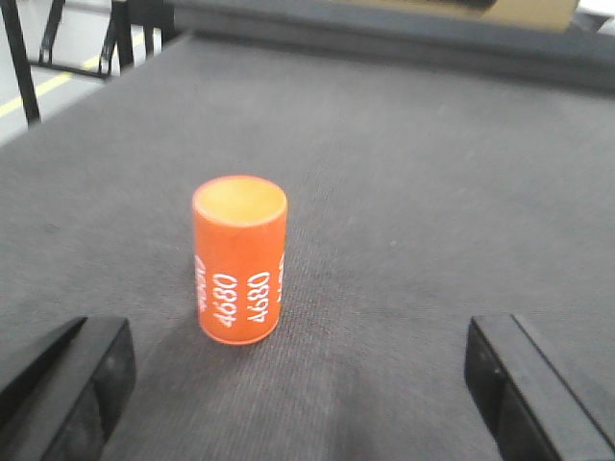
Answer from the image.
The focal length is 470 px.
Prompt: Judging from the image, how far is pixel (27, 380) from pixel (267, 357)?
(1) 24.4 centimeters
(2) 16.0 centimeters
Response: 2

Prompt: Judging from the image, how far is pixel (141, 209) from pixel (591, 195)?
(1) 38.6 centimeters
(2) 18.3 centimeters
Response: 1

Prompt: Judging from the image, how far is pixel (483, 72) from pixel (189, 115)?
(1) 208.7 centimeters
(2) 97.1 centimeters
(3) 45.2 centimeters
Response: 3

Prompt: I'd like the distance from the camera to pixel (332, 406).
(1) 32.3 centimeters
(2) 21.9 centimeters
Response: 2

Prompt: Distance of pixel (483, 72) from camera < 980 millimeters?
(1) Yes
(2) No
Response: 1

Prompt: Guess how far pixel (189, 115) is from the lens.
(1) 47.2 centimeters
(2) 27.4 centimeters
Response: 1

